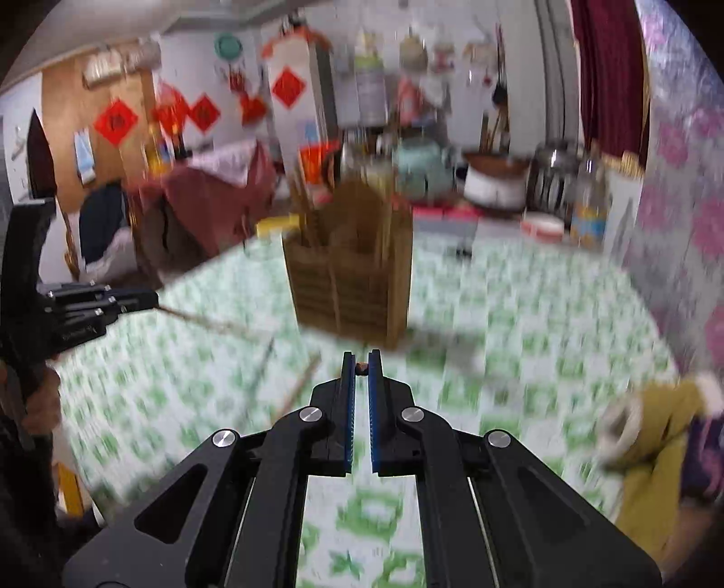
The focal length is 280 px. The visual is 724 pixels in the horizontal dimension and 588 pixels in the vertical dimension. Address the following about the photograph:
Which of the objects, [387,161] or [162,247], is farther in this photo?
[162,247]

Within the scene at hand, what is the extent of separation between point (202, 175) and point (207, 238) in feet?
1.379

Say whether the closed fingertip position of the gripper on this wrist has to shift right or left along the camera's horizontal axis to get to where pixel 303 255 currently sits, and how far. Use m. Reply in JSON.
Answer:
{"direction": "left", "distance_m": 0.071}

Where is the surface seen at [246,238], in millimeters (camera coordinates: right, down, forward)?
(-918, -402, 2044)

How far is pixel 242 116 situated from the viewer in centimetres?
240.8

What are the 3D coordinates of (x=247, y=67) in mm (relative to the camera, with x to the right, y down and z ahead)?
(-1300, -2502, 2190)

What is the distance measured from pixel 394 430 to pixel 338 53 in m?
2.952

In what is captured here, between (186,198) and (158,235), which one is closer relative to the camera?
(186,198)

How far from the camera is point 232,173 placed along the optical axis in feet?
5.303

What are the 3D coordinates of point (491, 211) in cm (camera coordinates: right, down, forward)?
(41.7, -25.3, 81.2)

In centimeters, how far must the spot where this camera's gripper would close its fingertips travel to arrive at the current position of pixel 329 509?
15.0

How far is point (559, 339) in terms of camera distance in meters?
0.312

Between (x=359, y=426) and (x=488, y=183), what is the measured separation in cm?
81.5

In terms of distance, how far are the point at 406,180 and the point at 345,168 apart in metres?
0.329

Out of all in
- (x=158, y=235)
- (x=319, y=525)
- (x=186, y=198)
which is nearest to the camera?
(x=319, y=525)

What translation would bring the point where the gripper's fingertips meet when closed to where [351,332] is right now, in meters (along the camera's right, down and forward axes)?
(-0.015, 0.018, 0.219)

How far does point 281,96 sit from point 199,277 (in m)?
2.415

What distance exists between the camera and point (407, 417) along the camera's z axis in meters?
0.077

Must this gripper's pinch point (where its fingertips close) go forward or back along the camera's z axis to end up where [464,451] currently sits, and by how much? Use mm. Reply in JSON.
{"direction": "back", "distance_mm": 64}

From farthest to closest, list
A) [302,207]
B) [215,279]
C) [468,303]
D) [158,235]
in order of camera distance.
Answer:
[158,235] → [215,279] → [468,303] → [302,207]

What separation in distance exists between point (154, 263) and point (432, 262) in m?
2.284

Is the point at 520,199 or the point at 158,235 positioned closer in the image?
the point at 520,199

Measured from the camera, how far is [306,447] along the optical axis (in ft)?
0.221

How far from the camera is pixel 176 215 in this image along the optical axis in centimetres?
132.1

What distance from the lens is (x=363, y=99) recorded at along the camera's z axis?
186.5 centimetres

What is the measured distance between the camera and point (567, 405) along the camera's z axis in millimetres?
223

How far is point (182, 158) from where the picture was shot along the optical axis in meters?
1.322
